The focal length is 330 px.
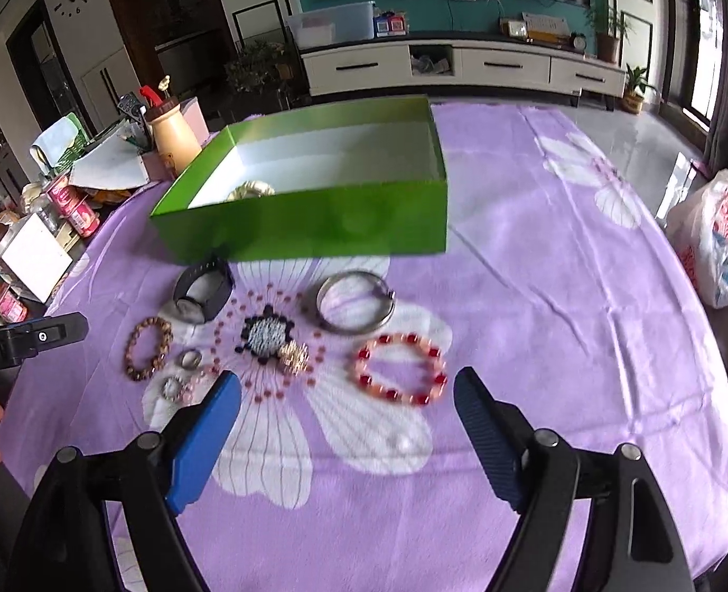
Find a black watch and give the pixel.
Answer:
[204, 291]

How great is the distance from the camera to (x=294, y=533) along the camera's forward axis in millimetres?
154

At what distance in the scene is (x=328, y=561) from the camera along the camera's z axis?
5.57 inches

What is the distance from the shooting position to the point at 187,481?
0.209 ft

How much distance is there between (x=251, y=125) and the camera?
1.250ft

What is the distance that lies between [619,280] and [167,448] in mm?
327

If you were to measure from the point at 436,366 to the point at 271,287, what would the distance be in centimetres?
15.6

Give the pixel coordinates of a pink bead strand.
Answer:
[186,384]

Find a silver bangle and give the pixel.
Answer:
[355, 300]

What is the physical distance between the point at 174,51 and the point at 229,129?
3.204m

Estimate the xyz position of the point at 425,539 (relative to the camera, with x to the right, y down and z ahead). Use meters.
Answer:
(0.036, 0.138, 0.144)

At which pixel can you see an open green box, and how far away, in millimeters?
[334, 222], 254 millimeters

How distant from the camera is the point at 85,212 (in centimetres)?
41.3

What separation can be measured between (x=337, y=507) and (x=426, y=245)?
0.207 m

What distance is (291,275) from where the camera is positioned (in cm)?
28.4

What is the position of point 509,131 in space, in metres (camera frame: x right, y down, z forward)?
(0.219, -0.242, 0.407)

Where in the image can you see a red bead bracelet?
(399, 373)

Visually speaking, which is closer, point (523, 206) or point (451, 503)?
point (451, 503)

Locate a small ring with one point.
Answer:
(190, 358)

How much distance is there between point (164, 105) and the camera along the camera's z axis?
36.6cm

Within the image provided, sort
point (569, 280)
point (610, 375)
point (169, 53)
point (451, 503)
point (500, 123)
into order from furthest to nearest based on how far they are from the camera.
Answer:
point (169, 53) > point (500, 123) > point (569, 280) > point (610, 375) > point (451, 503)

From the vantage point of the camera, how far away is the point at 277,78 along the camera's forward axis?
1623 mm

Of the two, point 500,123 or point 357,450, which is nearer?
point 357,450
